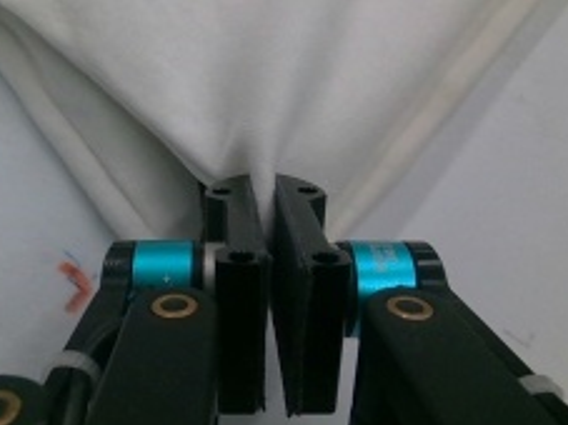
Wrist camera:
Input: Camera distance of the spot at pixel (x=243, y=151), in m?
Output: 0.123 meters
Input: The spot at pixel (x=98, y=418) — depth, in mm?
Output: 52 millimeters
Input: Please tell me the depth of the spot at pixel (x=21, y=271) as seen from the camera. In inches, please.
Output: 4.3 inches
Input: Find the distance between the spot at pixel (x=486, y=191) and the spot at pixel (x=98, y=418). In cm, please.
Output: 13.3 centimeters
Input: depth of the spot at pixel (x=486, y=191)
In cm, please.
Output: 15.9 centimeters
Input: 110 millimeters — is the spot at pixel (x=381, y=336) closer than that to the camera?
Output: yes
